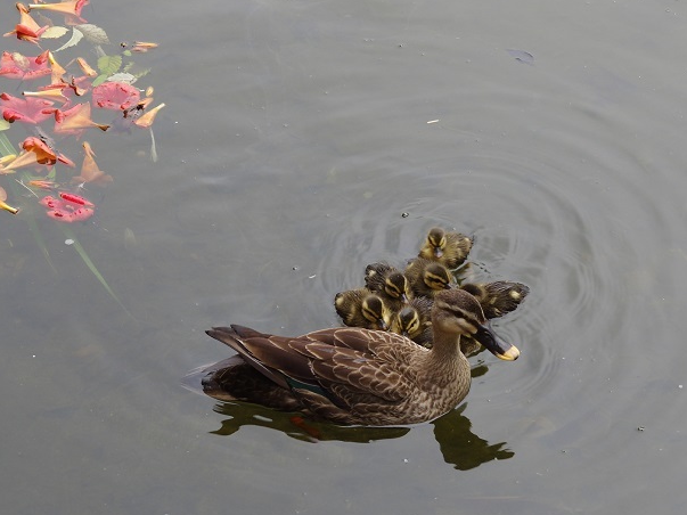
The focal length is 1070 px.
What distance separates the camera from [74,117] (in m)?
6.51

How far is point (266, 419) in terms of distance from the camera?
17.0ft

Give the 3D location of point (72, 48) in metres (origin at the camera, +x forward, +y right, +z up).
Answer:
(7.04, -1.79, 1.38)

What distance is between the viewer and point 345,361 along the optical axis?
5.08 m

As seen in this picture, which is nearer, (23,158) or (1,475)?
(1,475)

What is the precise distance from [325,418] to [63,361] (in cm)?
134

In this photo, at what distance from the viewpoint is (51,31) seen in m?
7.06

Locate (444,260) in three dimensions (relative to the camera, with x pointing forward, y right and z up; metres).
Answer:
(5.87, 0.56, -0.02)

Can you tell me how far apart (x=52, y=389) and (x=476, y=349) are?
7.09 feet

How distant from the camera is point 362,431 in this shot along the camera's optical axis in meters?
5.19

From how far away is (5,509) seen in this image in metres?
4.64

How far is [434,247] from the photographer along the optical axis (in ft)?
19.1

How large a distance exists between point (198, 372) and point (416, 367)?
107 cm

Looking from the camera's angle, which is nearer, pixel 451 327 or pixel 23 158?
pixel 451 327

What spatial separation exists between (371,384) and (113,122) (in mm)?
2621

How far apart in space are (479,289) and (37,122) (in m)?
2.90

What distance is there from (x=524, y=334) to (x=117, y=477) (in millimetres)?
2195

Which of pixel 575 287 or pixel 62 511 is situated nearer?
pixel 62 511

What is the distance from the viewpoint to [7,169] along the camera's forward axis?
20.2ft

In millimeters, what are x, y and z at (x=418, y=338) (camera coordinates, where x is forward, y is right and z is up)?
(5818, 411, -445)

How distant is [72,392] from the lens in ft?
16.9
